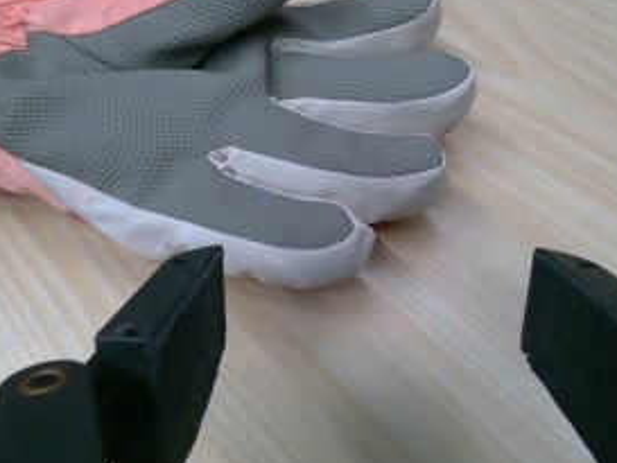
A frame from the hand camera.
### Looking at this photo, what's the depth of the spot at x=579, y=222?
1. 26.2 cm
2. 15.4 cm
2.

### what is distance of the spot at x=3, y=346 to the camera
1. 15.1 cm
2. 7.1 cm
1.

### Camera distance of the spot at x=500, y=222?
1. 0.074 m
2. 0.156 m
2.

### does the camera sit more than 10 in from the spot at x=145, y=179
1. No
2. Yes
1.

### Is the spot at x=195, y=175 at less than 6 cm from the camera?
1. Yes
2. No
2.

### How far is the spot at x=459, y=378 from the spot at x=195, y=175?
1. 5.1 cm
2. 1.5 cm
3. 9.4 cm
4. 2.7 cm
3.

